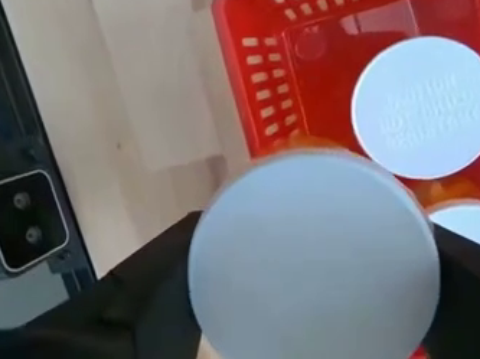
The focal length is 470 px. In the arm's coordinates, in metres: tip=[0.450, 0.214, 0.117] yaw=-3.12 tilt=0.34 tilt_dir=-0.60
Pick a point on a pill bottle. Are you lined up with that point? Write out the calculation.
Pill bottle: at (316, 271)
Where the gripper would land: (307, 229)
Offset right in the picture ≈ 0.006 m
Offset up in the picture ≈ 0.002 m
Picture right, in the arm's axes = (cos(yaw), sin(yaw)) = (cos(-3.12), sin(-3.12)) = (-1.000, -0.022)
Picture up, in the arm's axes = (-sin(yaw), cos(yaw)) = (0.022, -1.000)
Move = offset right × picture right + offset up × picture up = 0.006 × (-1.000, -0.022) + 0.002 × (0.022, -1.000) = (-0.006, -0.002) m
Goal = tip + move = (0.450, 0.214) + (-0.006, -0.002) = (0.444, 0.212) m
Distance to move = √((-0.006)² + (-0.002)²) = 0.006 m
Lined up (within 0.02 m)? 0.006 < 0.02, so yes
